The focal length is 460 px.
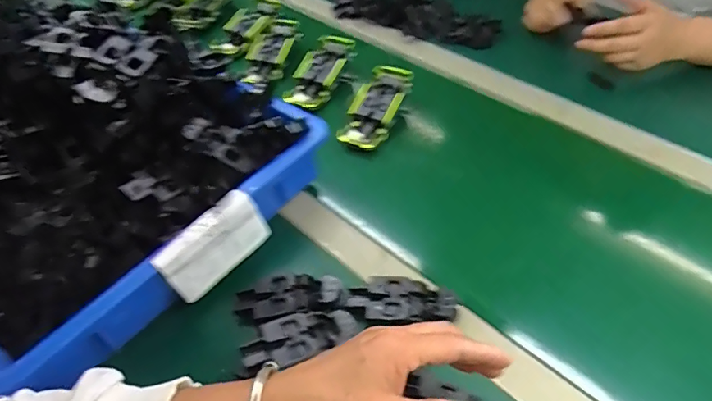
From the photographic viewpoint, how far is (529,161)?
0.692 metres

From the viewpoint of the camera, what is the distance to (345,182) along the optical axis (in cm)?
57.1

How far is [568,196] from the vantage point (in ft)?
2.279

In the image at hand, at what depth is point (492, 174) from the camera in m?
0.700

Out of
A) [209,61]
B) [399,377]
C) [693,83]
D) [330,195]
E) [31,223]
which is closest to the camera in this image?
[399,377]

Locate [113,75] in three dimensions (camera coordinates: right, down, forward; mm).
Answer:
(-232, -119, 441)

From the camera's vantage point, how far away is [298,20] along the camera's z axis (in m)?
0.755

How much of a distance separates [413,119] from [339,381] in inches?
18.17

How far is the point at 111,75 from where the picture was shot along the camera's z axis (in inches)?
17.35

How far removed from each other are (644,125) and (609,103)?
6.4 cm

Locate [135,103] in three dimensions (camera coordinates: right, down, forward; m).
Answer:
(-0.217, -0.095, 0.455)

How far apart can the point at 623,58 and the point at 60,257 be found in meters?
0.691

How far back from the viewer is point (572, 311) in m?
0.711

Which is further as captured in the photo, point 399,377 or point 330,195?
point 330,195

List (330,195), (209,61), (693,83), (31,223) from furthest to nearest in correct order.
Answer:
1. (693,83)
2. (330,195)
3. (209,61)
4. (31,223)

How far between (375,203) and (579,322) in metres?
0.375

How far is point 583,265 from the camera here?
27.81 inches

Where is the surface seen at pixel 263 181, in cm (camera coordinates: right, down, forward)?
(-9.1, -1.9, 45.2)

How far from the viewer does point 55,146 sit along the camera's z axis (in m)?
0.469

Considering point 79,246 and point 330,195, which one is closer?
point 79,246

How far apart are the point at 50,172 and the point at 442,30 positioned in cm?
60.4

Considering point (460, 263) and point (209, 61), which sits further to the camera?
point (460, 263)

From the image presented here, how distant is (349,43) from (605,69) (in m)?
0.403
